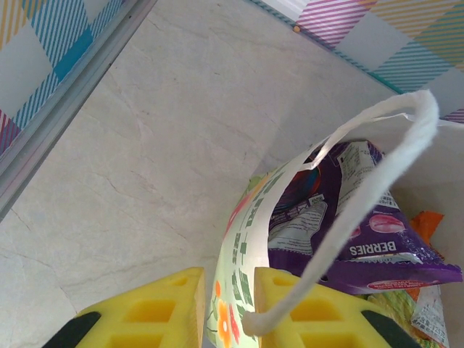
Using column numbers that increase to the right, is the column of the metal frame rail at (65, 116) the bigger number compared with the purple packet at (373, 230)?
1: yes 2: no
2
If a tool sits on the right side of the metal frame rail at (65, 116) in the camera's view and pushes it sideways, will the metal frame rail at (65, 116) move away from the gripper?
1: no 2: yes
2
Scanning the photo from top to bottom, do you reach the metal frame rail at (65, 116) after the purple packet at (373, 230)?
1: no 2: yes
1
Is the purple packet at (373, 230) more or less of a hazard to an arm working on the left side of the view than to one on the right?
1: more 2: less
2
